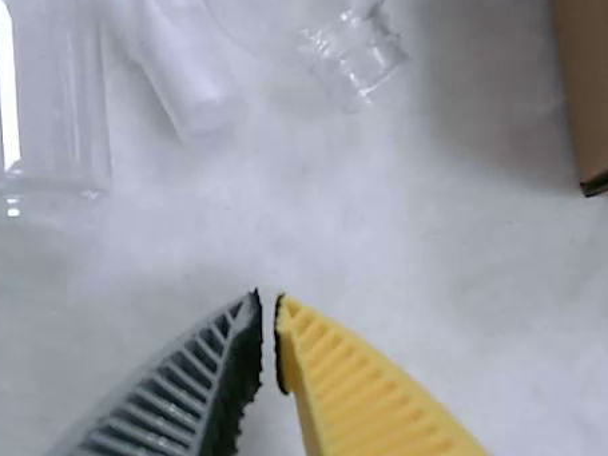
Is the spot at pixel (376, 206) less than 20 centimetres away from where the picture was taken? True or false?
true
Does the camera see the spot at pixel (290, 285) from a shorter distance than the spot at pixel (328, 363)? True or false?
false
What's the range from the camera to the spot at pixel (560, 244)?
15.3 centimetres
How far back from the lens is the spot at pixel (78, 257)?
16.5 centimetres
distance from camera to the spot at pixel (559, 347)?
15.0 centimetres
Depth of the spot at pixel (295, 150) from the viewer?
16.2 centimetres
